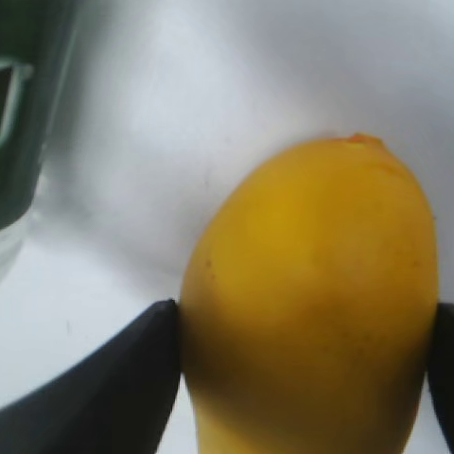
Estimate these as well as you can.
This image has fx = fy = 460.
Tell me which way, left or right, the TCP should go for the bottle.

left

Estimate the distance between the camera and the bottle. Roughly is fine.

0.08 metres

Estimate the vertical offset, in the gripper's own frame, from the end-effector axis to the bottle. Roughly is fine.

0.08 metres up

